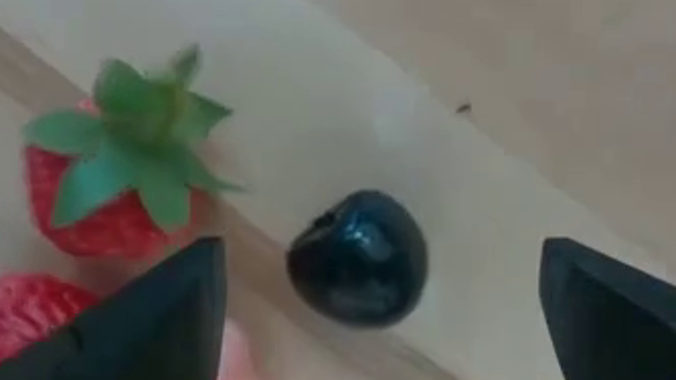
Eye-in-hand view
Best lateral move for the gripper to clear the strawberry at (120, 178): right.
For the small glossy black fruit at (357, 257) to end up where the strawberry at (120, 178) is, the camera-frame move is 4 centimeters to the left, 1 centimeter up and 1 centimeter back.
